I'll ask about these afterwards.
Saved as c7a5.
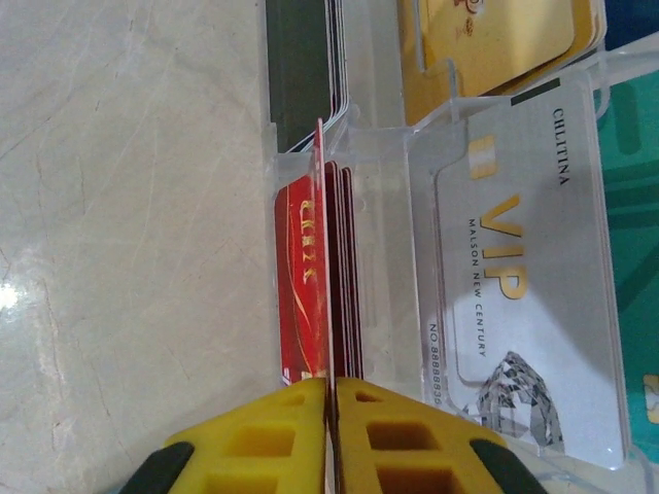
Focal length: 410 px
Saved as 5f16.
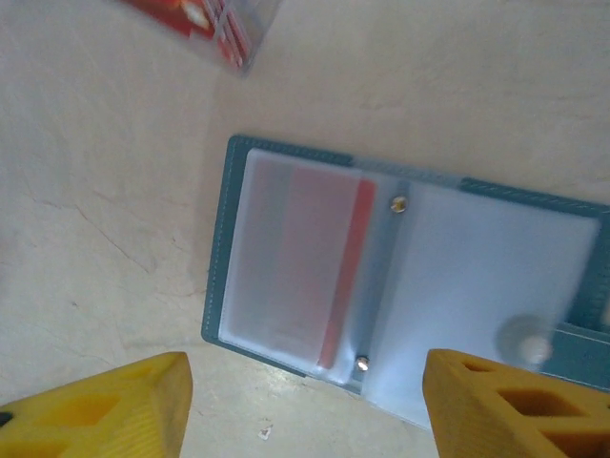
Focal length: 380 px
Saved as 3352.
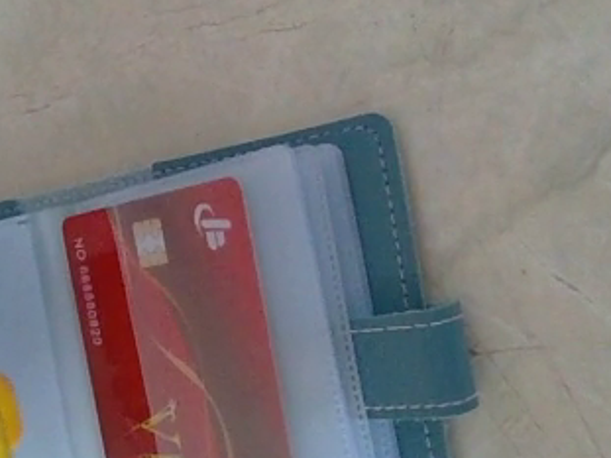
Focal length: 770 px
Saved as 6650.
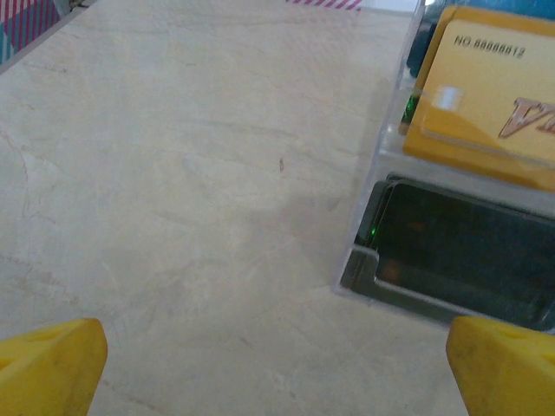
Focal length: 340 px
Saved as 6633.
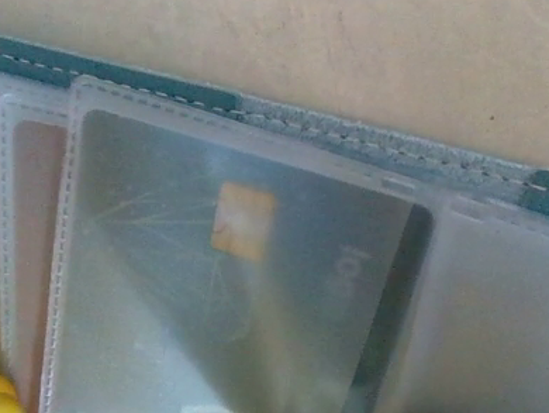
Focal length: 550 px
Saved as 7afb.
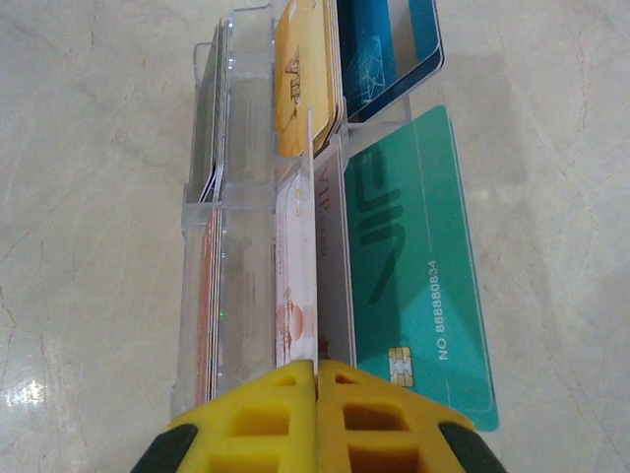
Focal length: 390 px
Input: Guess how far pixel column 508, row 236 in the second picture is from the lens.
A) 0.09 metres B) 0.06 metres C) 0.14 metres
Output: C
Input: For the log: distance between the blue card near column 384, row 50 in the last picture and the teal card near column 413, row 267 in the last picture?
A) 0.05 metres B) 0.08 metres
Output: B
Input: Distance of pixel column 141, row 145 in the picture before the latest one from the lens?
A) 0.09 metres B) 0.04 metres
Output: A
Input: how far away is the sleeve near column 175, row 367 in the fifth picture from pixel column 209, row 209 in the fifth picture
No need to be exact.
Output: 0.03 metres.
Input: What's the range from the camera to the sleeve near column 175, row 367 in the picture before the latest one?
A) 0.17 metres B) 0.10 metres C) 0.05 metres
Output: B
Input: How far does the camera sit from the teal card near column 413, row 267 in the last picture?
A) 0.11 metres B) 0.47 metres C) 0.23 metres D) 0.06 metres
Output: A
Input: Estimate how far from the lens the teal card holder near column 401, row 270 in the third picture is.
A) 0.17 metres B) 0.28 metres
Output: A
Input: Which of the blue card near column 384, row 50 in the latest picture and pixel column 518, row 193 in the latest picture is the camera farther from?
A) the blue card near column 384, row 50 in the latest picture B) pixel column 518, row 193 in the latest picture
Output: B
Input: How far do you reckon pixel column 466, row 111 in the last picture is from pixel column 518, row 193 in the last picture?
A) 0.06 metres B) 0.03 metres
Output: A
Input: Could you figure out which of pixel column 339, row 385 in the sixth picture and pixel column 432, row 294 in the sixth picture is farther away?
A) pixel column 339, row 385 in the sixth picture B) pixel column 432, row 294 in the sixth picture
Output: B
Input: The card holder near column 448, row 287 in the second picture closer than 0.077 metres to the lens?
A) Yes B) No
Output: B
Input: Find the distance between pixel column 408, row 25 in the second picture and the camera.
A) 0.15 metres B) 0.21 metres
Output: A
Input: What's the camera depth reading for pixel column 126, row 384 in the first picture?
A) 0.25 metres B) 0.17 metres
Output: B
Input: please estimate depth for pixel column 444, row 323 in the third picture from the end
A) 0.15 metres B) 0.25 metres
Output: A
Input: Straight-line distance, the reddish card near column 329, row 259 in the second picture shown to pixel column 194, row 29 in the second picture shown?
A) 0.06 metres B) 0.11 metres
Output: B
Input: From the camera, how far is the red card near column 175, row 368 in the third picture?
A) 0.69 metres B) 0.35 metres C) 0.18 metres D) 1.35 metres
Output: C
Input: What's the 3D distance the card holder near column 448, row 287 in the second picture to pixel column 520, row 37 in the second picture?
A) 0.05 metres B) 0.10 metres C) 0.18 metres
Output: B
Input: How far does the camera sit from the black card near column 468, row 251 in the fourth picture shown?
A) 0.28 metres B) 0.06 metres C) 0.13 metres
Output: C
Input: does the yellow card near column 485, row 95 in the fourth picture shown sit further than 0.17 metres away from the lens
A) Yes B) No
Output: B
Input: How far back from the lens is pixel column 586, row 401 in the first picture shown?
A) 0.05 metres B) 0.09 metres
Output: B
